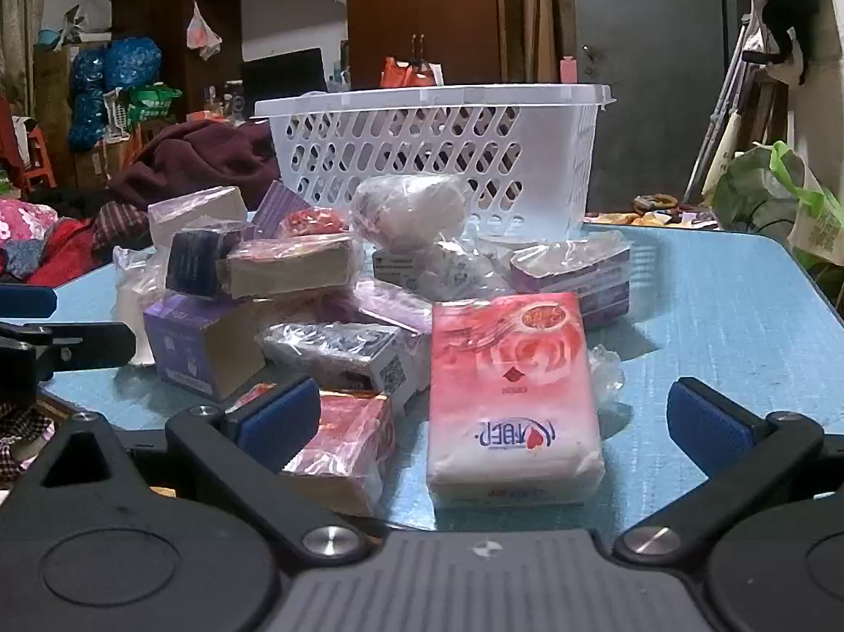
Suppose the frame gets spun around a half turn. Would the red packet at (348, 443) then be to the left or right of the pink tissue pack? right
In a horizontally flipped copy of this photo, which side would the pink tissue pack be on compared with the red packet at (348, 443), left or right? left
